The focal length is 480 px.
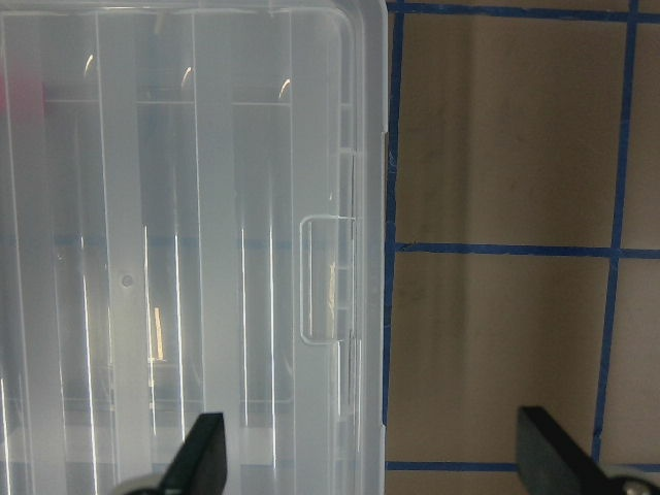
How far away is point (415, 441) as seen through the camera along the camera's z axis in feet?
1.695

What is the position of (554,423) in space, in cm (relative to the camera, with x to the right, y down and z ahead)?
(6.1, 4.8, 13.2)

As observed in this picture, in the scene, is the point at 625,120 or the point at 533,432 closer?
the point at 533,432

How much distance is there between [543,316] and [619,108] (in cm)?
22.5

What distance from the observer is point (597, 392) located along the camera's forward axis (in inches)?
20.26

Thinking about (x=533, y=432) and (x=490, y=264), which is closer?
(x=533, y=432)

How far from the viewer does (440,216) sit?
493 mm

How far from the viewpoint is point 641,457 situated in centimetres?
52.3

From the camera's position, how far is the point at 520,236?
49.7 centimetres

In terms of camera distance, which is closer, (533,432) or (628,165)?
(533,432)

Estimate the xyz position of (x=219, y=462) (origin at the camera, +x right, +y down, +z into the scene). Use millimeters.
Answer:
(-32, 62, 137)

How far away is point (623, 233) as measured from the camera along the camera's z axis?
498mm

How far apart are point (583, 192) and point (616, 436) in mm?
270

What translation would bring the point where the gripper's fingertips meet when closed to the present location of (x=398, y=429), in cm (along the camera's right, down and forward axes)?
(5.9, 13.8, 35.4)

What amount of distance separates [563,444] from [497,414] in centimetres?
43.2

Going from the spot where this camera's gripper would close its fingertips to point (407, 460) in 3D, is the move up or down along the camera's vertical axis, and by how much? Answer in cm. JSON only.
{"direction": "down", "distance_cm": 17.3}

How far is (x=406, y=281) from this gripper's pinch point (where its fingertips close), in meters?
0.345

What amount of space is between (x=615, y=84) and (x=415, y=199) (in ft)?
0.763

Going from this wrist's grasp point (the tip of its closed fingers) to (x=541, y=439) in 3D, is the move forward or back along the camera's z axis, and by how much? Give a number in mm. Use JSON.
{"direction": "back", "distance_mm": 33}

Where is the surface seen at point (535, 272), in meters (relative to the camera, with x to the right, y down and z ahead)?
(0.212, 0.026, 0.501)

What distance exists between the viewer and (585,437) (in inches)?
20.46

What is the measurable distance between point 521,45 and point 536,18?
0.031 meters

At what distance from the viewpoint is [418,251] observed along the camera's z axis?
495 mm

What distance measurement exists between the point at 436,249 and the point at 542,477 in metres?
0.377

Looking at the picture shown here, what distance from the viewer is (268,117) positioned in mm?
441
